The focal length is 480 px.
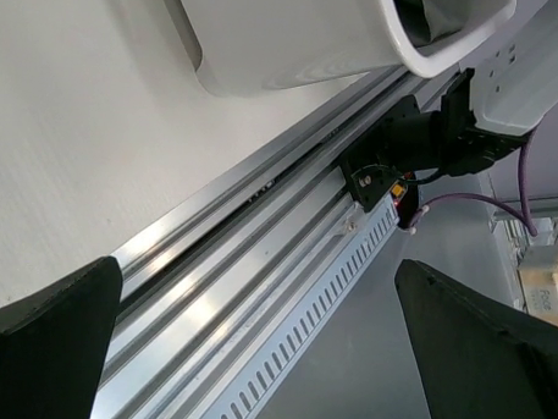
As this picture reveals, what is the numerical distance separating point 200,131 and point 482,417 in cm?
29.4

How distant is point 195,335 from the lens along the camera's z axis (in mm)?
332

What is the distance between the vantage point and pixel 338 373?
17.82 inches

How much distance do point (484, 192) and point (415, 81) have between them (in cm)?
26.6

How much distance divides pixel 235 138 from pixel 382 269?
9.74 inches

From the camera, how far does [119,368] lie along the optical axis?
28.6 cm

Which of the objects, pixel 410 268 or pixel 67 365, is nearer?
pixel 67 365

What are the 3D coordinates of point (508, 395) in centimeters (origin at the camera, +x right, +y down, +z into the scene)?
(4.1, 3.3, 8.5)

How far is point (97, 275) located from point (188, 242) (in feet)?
0.704

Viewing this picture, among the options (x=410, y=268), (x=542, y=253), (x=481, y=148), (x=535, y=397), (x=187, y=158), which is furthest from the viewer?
(x=542, y=253)

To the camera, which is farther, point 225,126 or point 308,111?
point 308,111

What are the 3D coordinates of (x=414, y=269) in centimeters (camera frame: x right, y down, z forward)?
(3.9, 1.7, 13.9)

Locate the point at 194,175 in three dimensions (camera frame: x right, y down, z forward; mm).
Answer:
(-61, -25, 346)

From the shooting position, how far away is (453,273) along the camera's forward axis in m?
0.678

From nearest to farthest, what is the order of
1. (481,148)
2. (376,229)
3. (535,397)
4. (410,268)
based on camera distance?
(535,397) → (410,268) → (481,148) → (376,229)

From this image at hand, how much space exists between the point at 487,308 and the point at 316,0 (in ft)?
0.663

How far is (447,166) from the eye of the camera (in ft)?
1.612

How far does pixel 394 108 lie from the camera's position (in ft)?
1.897

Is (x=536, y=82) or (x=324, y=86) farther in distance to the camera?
(x=324, y=86)

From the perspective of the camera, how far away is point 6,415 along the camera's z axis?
8.1cm

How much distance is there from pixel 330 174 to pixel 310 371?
18.8cm

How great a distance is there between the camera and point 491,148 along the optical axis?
1.478ft

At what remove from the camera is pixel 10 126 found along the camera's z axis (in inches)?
9.92
